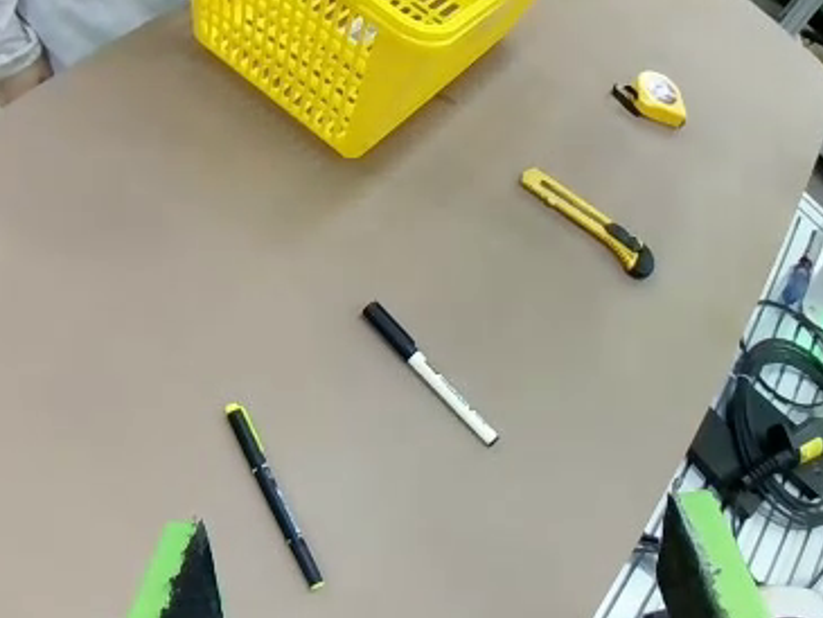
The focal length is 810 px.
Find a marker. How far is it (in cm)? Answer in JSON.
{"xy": [382, 321], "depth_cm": 60.3}
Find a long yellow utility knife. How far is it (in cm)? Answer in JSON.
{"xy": [546, 188], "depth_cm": 72.7}
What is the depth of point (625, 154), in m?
0.79
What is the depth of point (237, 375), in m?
0.56
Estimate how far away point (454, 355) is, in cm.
62.0
